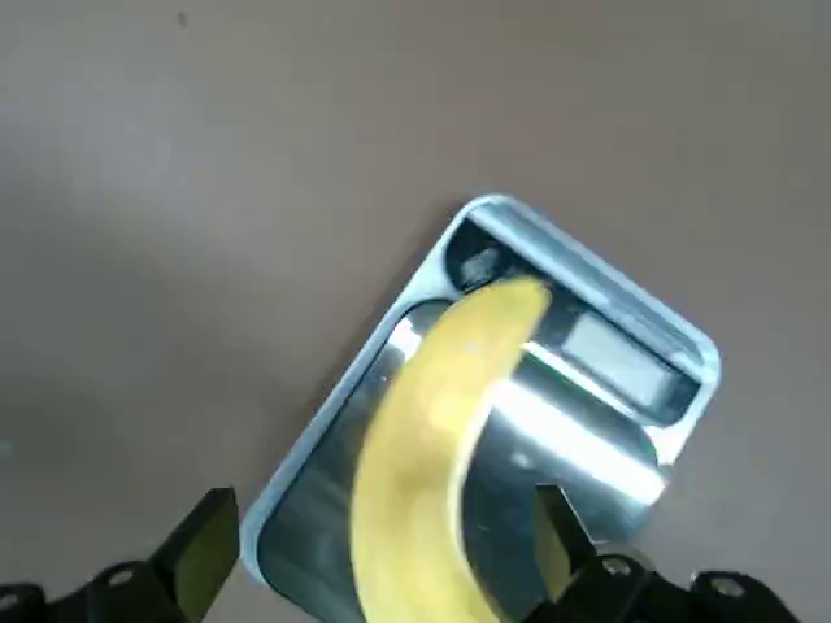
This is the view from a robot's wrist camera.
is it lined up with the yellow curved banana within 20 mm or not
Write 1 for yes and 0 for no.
0
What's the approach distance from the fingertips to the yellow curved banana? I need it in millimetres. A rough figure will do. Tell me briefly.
Approx. 14 mm.
